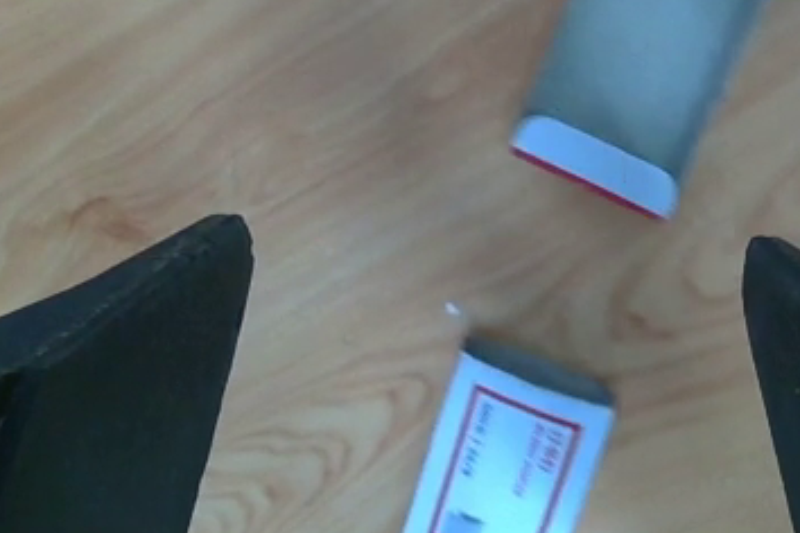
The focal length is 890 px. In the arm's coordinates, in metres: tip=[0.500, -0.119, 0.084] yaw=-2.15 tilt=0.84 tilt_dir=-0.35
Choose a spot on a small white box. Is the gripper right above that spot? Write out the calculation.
Small white box: at (523, 423)
Spot straight below the gripper: (561, 200)
Offset right in the picture ≈ -0.005 m
Offset up in the picture ≈ -0.050 m
Picture right, in the arm's axes = (cos(yaw), sin(yaw)) = (cos(-2.15), sin(-2.15)) = (-0.547, -0.837)
Picture up, in the arm's axes = (-sin(yaw), cos(yaw)) = (0.837, -0.547)
Move = offset right × picture right + offset up × picture up = -0.005 × (-0.547, -0.837) + (-0.050) × (0.837, -0.547) = (-0.039, 0.032) m
Goal = tip + move = (0.500, -0.119) + (-0.039, 0.032) = (0.461, -0.087) m
Length of the move = √((-0.039)² + 0.032²) = 0.050 m
Lined up (within 0.02 m)? 0.050 ≥ 0.02, so no
